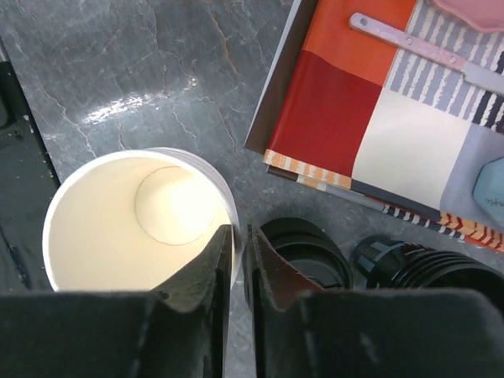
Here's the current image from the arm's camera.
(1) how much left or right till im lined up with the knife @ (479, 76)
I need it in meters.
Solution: Roughly 0.227 m to the right for the knife @ (479, 76).
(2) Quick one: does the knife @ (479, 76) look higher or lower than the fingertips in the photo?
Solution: In the photo, the knife @ (479, 76) appears higher than the fingertips.
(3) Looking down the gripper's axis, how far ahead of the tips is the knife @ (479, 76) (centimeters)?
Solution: Around 19.8 cm to go.
